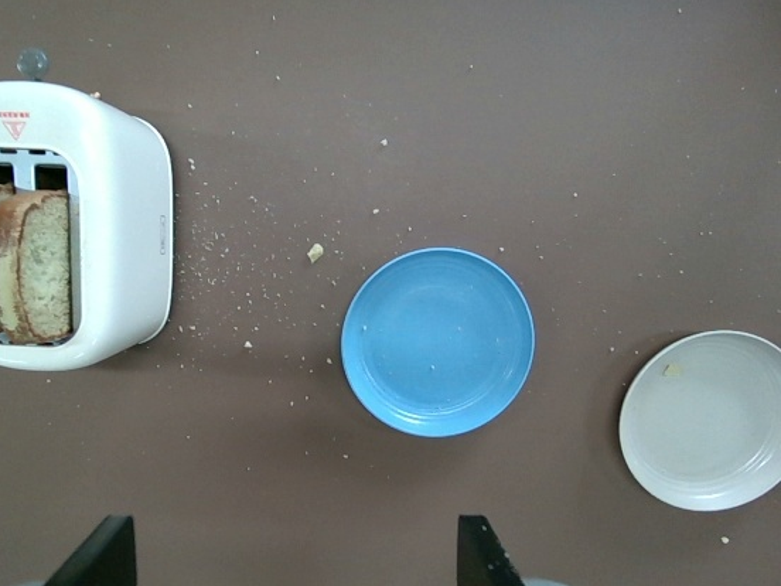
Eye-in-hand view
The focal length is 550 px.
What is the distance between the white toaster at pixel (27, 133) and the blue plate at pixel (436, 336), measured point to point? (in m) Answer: Estimated: 0.410 m.
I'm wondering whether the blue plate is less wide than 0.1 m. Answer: no
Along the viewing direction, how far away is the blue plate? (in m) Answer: Close to 0.580 m.
